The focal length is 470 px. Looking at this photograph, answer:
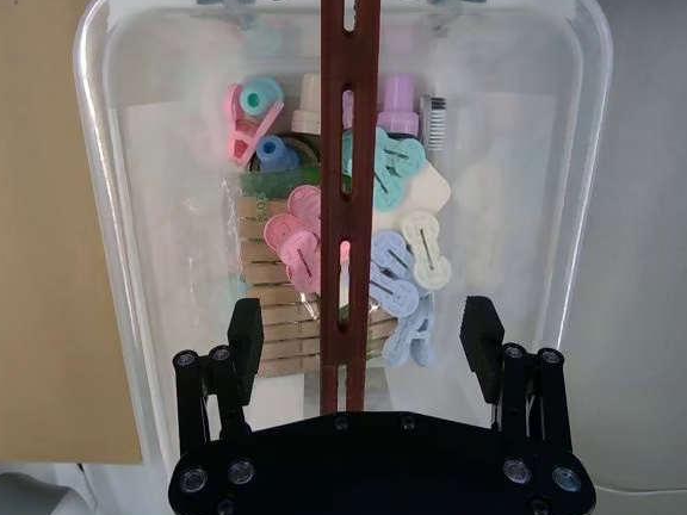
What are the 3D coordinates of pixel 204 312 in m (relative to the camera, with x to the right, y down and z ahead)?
(-0.104, 0.042, 0.348)

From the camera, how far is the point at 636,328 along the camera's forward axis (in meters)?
1.03

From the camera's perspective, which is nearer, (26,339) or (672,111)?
(26,339)

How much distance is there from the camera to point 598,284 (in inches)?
39.64

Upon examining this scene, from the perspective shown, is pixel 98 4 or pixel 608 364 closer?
pixel 98 4

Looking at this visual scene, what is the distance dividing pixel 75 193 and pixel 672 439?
1.31 meters

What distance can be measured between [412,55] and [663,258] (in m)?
0.93

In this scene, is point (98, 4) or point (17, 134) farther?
point (17, 134)

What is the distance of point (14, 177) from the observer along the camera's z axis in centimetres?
36.1

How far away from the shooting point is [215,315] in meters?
0.35

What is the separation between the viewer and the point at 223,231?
0.33 m

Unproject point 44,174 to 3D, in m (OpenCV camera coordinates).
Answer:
(-0.236, -0.066, 0.361)

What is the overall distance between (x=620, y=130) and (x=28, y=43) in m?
0.97

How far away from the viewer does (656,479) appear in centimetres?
113.0

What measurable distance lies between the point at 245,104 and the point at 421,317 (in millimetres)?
185

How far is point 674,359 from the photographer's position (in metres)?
1.04

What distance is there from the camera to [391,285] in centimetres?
31.1
